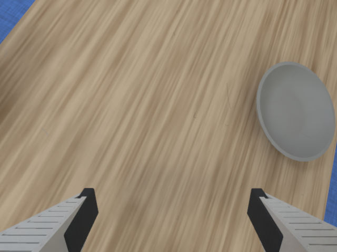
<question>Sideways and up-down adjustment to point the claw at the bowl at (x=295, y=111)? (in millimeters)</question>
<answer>Right 116 mm; up 26 mm.</answer>
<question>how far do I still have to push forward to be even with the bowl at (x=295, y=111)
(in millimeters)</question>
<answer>87 mm.</answer>
